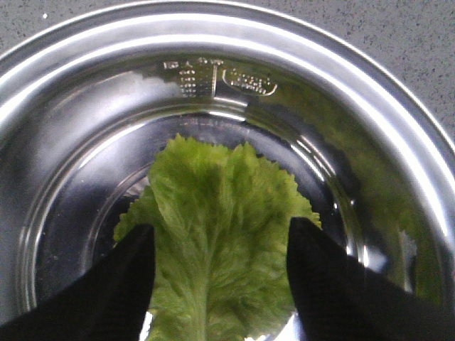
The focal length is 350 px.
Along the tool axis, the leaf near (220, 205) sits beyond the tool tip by 0.033 metres.
